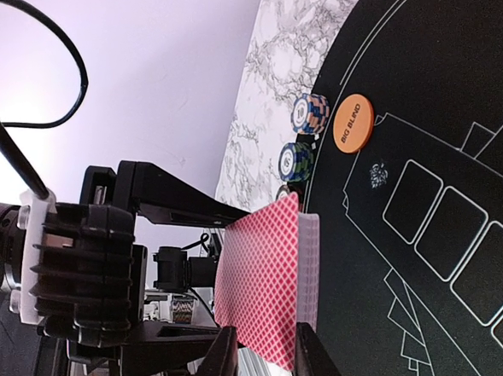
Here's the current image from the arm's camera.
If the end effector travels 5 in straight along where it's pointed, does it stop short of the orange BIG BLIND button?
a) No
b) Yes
b) Yes

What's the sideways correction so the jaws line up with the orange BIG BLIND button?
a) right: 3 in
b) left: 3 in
a) right: 3 in

